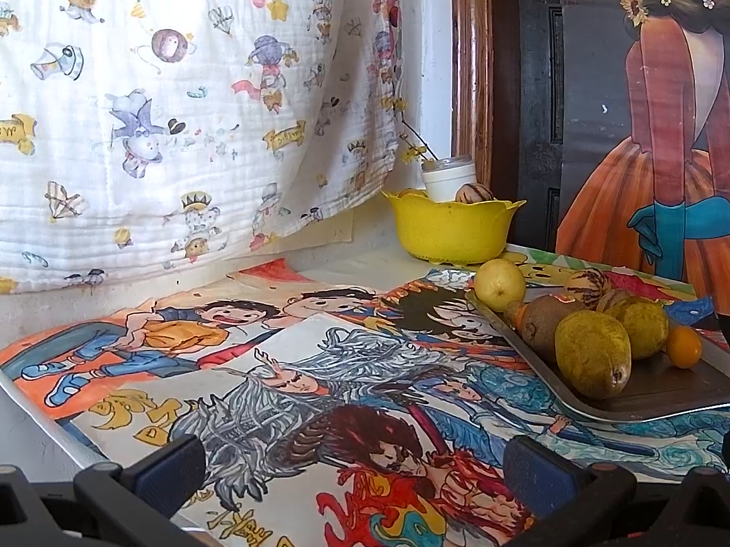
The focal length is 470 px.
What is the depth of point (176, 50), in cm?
33.7
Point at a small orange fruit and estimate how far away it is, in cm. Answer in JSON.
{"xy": [683, 347], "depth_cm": 31.4}
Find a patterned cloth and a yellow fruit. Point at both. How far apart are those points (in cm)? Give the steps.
Patterned cloth: pixel (111, 78), depth ≈ 30.2 cm
Yellow fruit: pixel (500, 282), depth ≈ 44.8 cm
Difference across the image ≈ 37.5 cm
Depth difference = 44.8 - 30.2 = 14.6 cm
Straight-line distance = √(difference across the image² + depth difference²) = √(37.5² + 14.6²) = 40.2 cm
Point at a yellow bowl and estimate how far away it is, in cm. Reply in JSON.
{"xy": [451, 229], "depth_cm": 63.8}
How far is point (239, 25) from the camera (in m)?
0.38
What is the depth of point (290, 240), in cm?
58.8
